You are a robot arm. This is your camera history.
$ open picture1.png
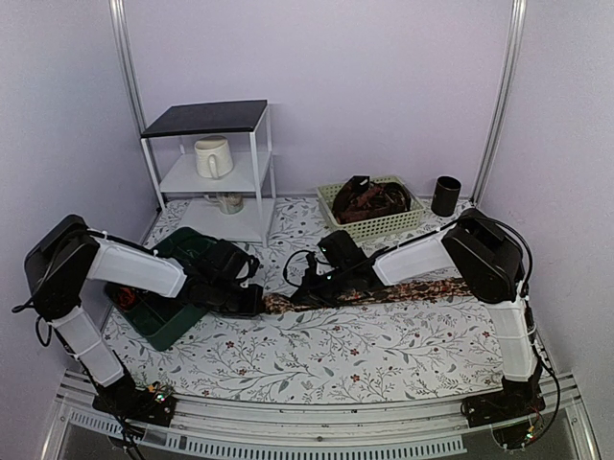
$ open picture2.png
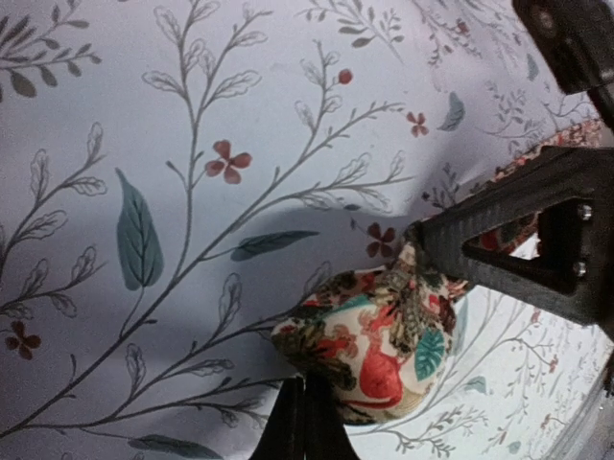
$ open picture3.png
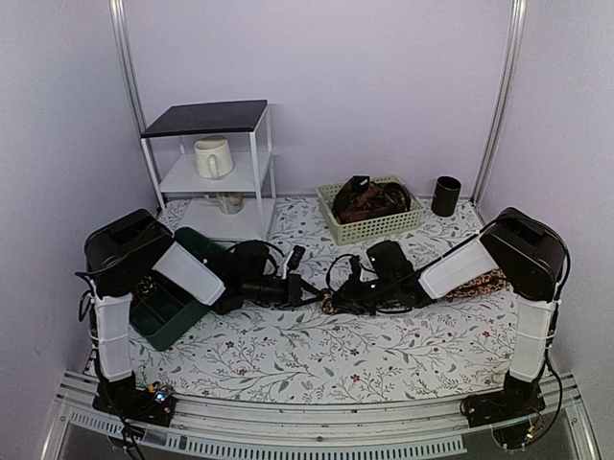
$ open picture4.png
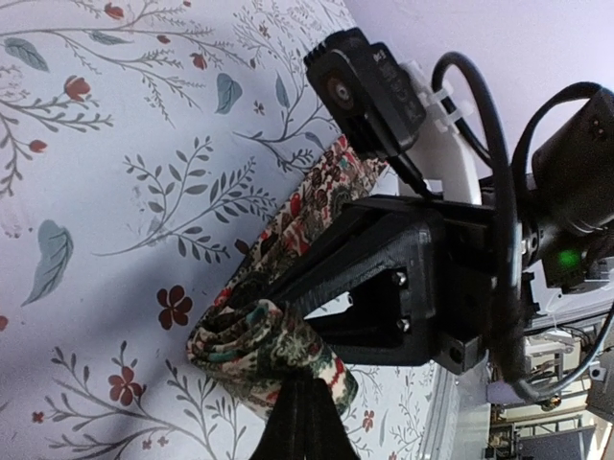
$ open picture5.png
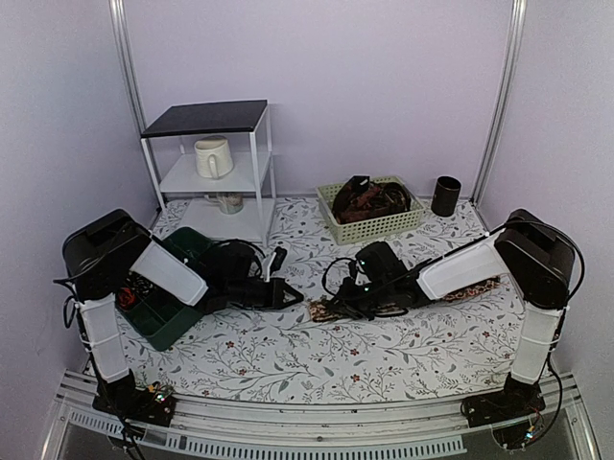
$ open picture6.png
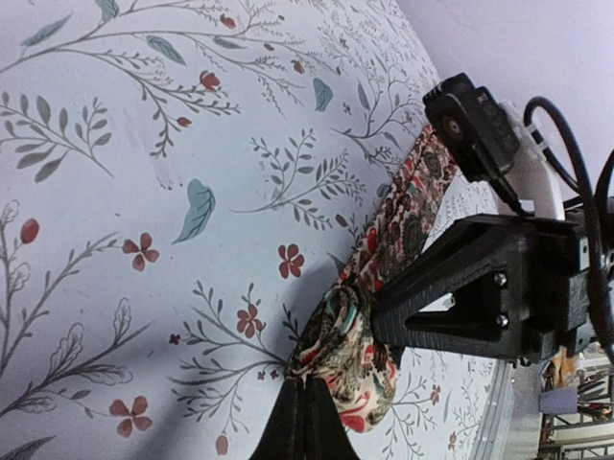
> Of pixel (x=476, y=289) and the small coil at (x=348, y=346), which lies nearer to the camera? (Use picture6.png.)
small coil at (x=348, y=346)
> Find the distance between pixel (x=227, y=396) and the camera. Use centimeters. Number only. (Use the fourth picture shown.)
12.1
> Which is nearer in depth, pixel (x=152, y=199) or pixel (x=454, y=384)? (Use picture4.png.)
pixel (x=152, y=199)
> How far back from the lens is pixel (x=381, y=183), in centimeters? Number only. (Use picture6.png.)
22.9
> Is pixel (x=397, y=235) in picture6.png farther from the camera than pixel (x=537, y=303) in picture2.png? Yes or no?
yes
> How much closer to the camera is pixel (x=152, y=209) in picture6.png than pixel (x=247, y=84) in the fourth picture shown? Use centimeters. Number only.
8.2
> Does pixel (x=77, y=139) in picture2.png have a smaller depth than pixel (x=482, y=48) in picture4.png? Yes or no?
yes
